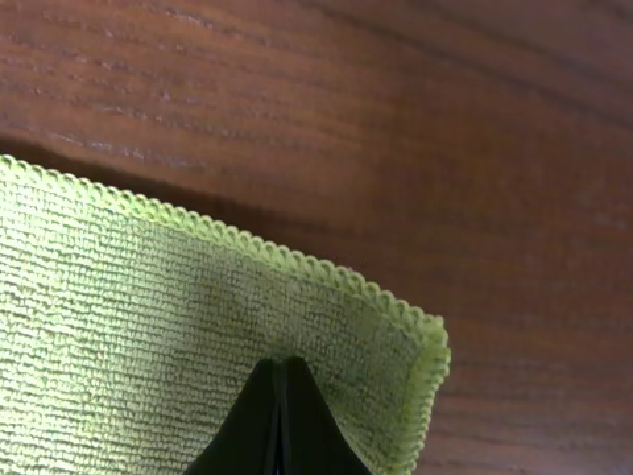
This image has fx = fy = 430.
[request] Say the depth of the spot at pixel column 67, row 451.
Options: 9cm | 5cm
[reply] 9cm
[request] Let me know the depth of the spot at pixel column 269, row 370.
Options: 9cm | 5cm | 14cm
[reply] 9cm
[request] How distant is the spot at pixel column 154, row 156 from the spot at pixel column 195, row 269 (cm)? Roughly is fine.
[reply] 3cm
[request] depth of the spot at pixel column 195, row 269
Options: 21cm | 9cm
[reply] 9cm
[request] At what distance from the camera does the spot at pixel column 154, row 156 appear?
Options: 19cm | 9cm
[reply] 9cm
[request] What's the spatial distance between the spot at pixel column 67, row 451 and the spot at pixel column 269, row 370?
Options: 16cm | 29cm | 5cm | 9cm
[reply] 5cm
